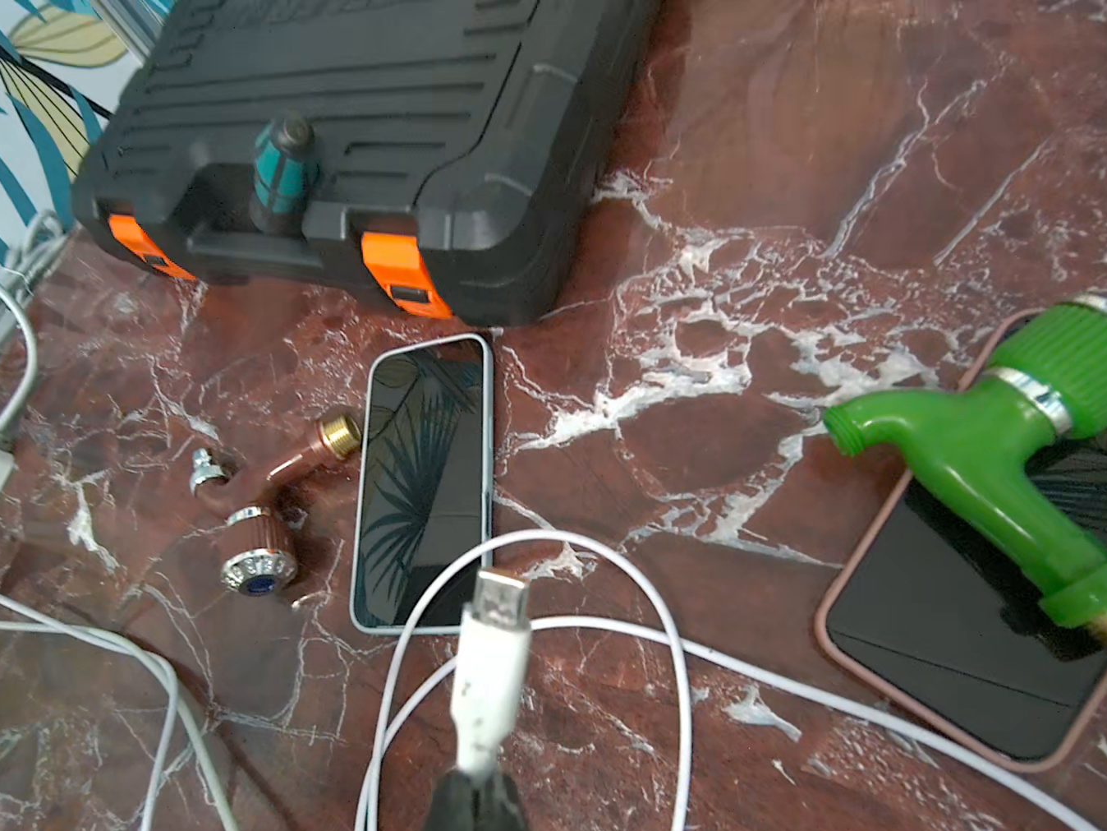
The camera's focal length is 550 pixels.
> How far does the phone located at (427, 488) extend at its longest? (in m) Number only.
0.135
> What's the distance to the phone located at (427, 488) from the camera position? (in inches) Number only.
11.4
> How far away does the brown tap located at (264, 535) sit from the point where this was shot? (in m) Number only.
0.289
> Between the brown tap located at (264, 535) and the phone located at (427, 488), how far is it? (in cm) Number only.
8.8
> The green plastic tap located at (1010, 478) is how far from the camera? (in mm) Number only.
184
